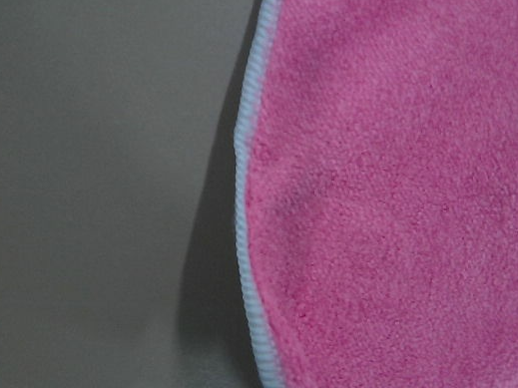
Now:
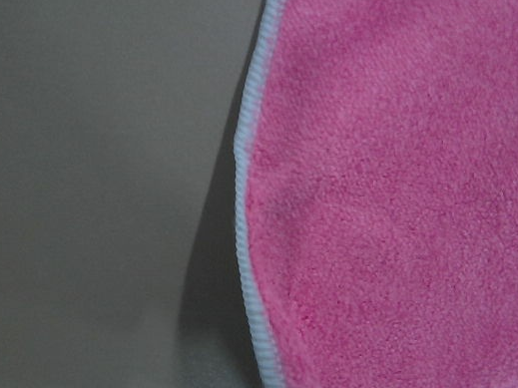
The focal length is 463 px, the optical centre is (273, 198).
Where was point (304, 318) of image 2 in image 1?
[302, 316]
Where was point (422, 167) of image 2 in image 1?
[424, 160]
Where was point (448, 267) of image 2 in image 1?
[451, 263]
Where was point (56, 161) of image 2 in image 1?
[49, 152]
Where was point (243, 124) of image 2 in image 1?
[243, 116]
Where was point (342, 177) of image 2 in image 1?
[343, 170]
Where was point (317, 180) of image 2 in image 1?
[318, 174]
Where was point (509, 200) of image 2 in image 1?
[513, 195]
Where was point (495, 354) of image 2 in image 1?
[499, 351]
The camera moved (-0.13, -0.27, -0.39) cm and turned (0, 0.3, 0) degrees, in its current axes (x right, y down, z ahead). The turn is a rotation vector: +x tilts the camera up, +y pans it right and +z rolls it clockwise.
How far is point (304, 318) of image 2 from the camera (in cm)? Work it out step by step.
In image 1: (302, 316)
Lens distortion: small
Corrected for the turn = (302, 316) rotated by (0, -0.3, 0) degrees = (300, 316)
Shift in x = 300 - 304 = -4 px, too small to triangulate
Depth: about 15.9 cm
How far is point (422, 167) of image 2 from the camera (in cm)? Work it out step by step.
In image 1: (424, 160)
Lens distortion: small
Corrected for the turn = (424, 160) rotated by (0, -0.3, 0) degrees = (421, 160)
Shift in y = 160 - 167 = -7 px, too small to triangulate
Depth: about 17.5 cm
